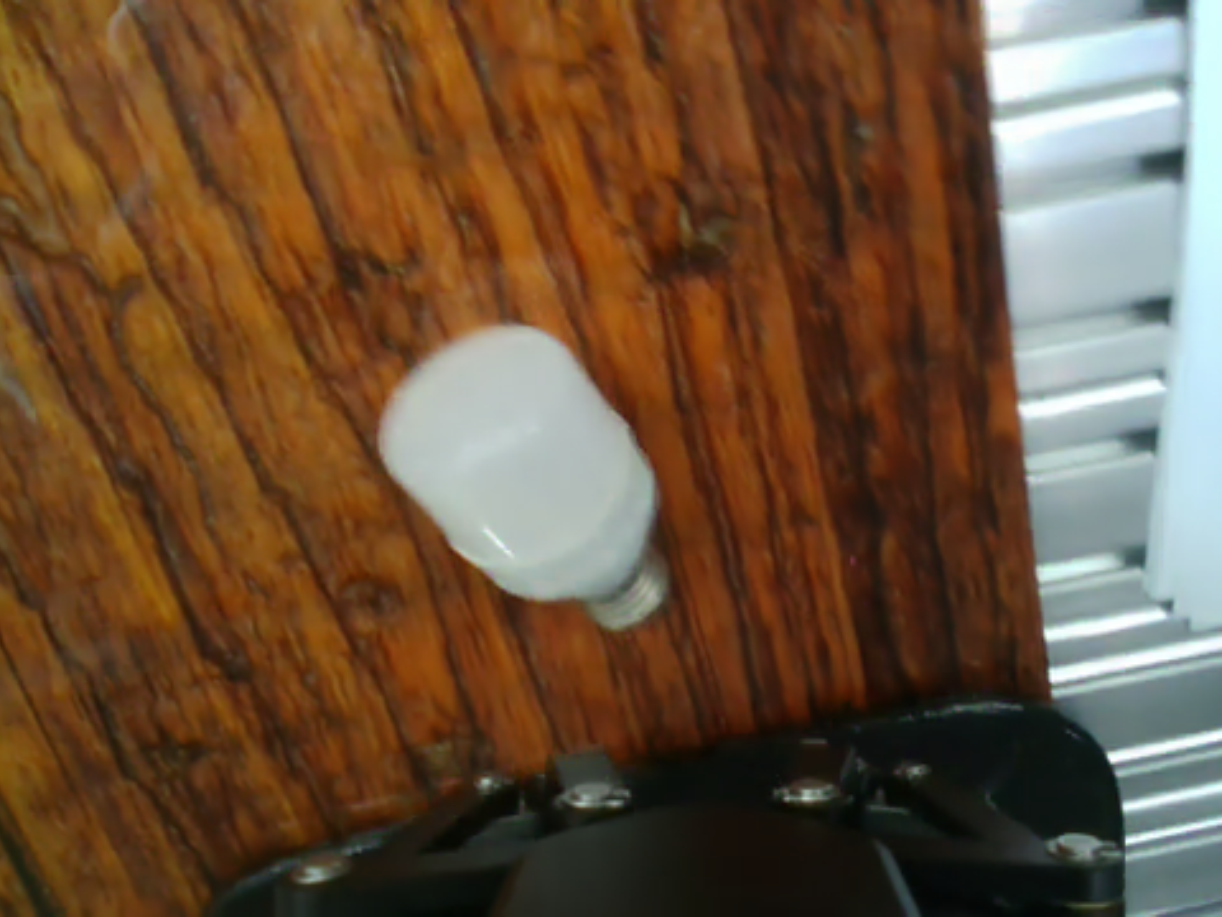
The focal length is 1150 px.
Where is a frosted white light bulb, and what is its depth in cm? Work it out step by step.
Position in the image: (510, 454)
Edge pixels: (460, 551), (620, 418)
Span in pixels = sqrt((620 - 460)^2 + (551 - 418)^2) = 208 px
Physical span: about 4.7 cm
Depth = focal length * physical span / span in pixels = 1150 * 4.7 / 208 = 26.0 cm
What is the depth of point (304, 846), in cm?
35.5
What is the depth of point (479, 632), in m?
0.327
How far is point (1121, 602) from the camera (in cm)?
35.1
